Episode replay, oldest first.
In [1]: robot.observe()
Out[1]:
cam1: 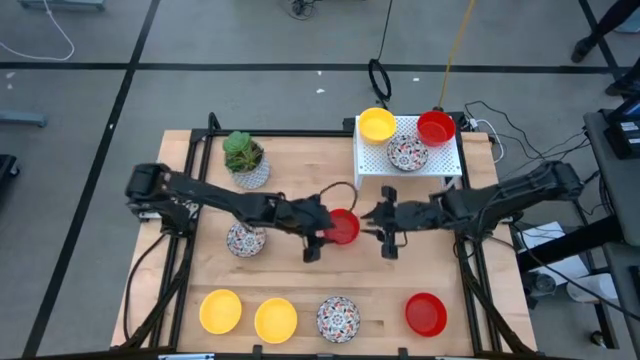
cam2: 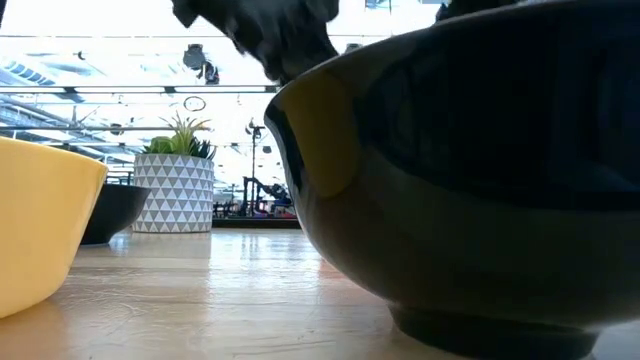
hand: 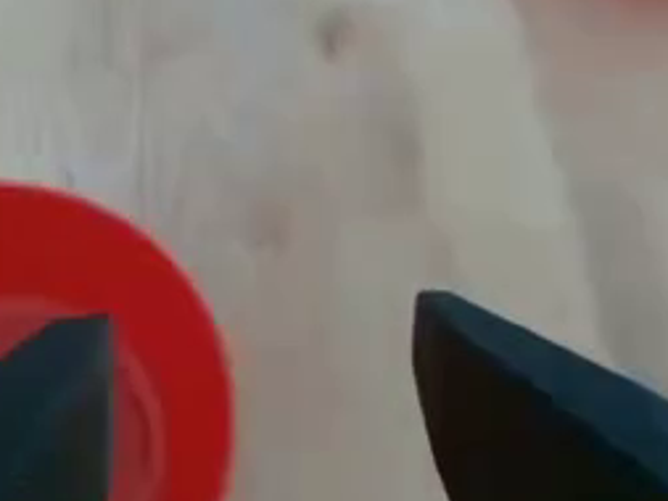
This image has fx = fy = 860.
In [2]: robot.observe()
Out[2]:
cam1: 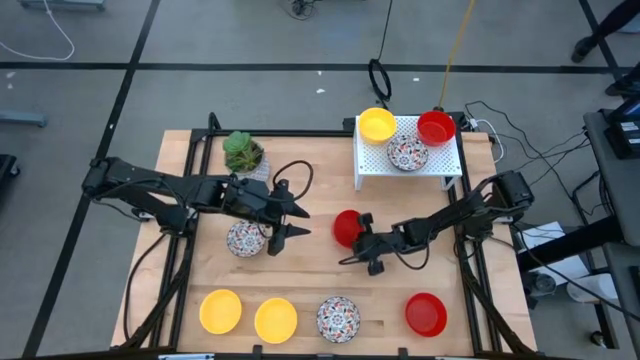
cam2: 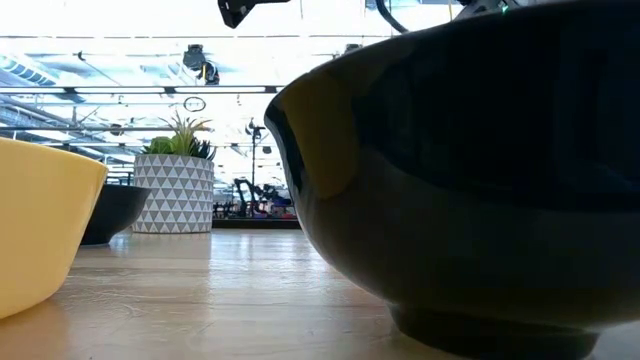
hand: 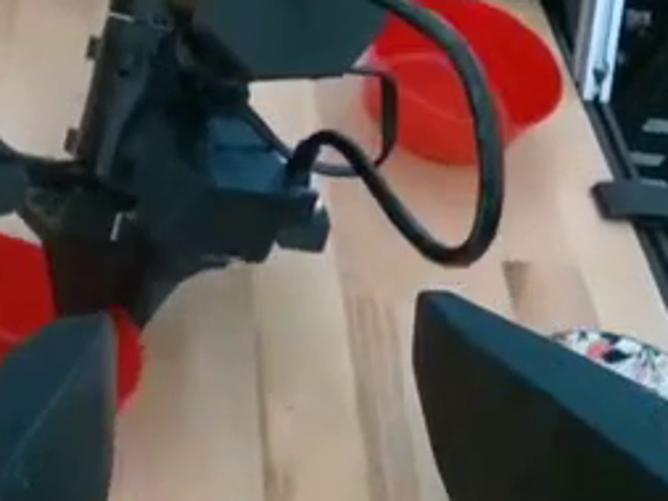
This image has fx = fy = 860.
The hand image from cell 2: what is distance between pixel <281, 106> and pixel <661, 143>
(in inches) 17.0in
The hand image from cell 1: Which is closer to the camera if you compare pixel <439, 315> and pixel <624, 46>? pixel <439, 315>
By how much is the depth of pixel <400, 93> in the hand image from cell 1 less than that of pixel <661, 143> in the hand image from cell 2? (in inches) 19.8in
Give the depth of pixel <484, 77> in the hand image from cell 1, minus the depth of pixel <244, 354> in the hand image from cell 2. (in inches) -3.7in
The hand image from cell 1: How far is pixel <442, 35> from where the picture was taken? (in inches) 12.7in
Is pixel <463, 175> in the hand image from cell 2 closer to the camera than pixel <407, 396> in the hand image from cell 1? no
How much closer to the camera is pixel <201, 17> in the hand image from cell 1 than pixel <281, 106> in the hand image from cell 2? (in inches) 8.3in
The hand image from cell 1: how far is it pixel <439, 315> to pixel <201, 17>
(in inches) 9.2in
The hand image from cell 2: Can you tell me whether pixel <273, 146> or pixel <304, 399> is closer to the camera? pixel <273, 146>
